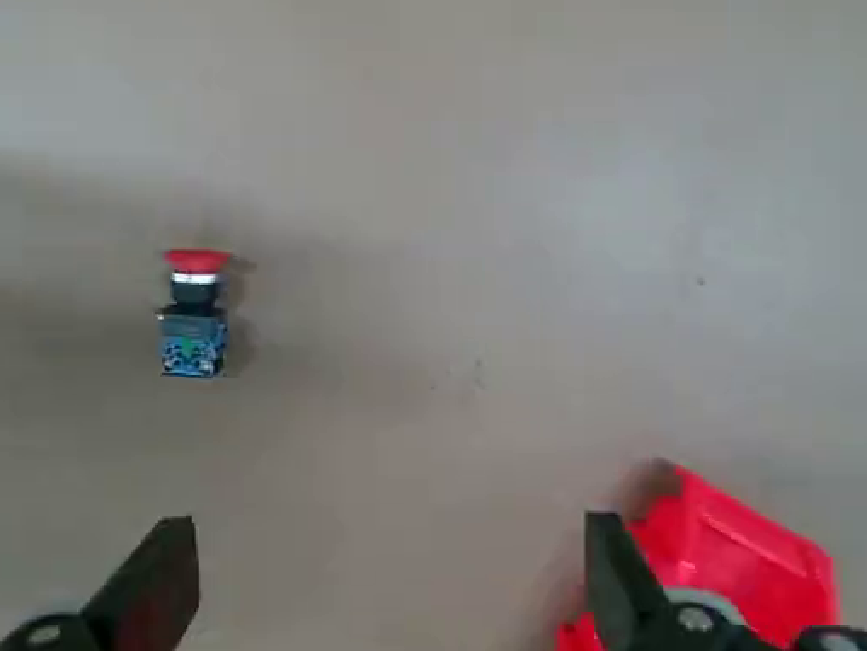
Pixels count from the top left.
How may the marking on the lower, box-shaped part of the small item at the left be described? Mottled light blue and black, with a green patch
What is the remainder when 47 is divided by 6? 5
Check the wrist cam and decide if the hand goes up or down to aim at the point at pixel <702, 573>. down
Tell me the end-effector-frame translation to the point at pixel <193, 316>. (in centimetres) left by 14.0; up by 0.8; forward by 25.3
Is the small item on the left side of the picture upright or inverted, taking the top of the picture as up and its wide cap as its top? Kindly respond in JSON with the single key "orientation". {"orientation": "upright"}
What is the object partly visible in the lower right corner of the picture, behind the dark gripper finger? A bright red, plastic-looking object
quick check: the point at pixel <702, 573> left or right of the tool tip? right
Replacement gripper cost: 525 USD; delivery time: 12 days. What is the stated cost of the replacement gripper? 525 USD
